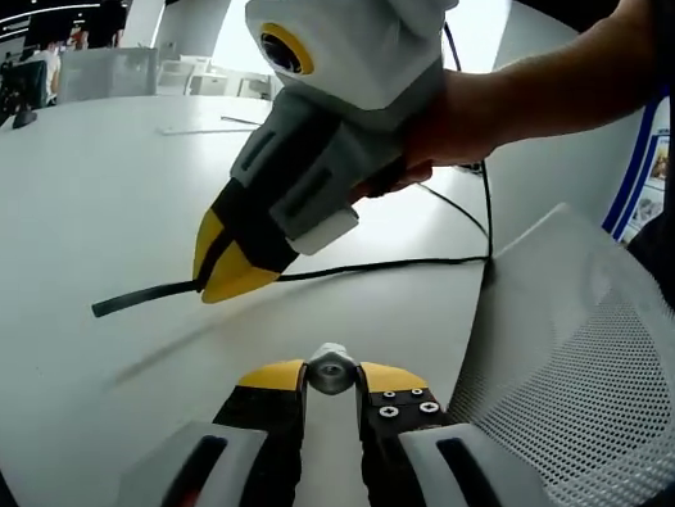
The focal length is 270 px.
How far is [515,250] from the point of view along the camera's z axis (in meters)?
0.370

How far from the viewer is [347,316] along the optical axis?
0.209m

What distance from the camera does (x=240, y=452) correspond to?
0.160 feet

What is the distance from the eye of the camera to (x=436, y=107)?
112 millimetres

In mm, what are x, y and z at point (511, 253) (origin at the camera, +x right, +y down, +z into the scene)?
(283, 3, 377)

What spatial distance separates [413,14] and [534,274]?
0.366m

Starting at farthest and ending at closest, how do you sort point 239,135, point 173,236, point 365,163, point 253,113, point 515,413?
1. point 253,113
2. point 239,135
3. point 173,236
4. point 515,413
5. point 365,163

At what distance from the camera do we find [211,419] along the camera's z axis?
0.109m

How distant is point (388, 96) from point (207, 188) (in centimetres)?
28.1

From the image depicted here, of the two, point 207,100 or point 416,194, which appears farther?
point 207,100

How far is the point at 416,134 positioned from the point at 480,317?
10.36 inches

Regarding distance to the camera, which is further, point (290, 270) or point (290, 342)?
point (290, 270)

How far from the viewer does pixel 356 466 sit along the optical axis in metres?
0.113

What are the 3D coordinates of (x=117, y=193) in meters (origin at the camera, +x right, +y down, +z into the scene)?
(-0.246, -0.065, 0.224)

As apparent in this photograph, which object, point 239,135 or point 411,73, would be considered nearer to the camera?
point 411,73

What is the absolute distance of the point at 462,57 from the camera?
1956mm

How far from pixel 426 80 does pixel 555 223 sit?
1.214ft

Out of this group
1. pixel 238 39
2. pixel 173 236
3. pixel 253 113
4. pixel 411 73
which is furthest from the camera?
pixel 238 39

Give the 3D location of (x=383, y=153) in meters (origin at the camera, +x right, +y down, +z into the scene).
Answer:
(0.020, -0.042, 0.109)

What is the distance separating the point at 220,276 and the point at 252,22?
123 millimetres

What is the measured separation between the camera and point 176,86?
2.278m

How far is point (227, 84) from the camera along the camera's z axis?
120.72 inches

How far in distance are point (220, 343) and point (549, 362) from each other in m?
0.244
